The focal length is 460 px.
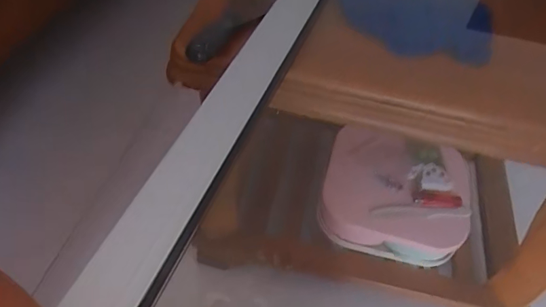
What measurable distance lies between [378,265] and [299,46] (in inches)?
17.52

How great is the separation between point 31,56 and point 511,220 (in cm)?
112.6

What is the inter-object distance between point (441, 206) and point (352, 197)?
0.502 ft

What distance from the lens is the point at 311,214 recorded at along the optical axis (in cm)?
107.6

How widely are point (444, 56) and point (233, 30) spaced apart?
0.866ft

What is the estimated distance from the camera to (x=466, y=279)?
2.523ft

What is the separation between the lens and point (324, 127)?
3.458ft

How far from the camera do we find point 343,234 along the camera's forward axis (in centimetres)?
77.1

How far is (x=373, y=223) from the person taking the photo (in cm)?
76.1

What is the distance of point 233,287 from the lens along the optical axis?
811mm

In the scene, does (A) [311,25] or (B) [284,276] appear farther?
(B) [284,276]

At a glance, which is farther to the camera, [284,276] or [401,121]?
[284,276]

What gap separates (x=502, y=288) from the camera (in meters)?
0.711

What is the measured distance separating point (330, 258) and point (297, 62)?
410 millimetres

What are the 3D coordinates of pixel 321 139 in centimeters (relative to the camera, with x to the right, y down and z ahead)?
(11.4, -3.3, 107.1)

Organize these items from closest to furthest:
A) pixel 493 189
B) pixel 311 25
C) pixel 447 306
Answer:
pixel 311 25 < pixel 447 306 < pixel 493 189

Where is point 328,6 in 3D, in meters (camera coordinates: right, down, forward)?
(0.075, -0.199, 0.618)

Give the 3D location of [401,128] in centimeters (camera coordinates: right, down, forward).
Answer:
(14.5, -2.8, 51.7)

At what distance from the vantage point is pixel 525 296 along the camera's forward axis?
27.33 inches

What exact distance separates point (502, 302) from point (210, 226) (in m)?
0.489

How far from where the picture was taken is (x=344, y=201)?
772 mm

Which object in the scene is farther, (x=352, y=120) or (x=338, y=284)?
(x=338, y=284)

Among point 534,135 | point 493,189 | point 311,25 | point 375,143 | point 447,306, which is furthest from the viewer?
point 493,189
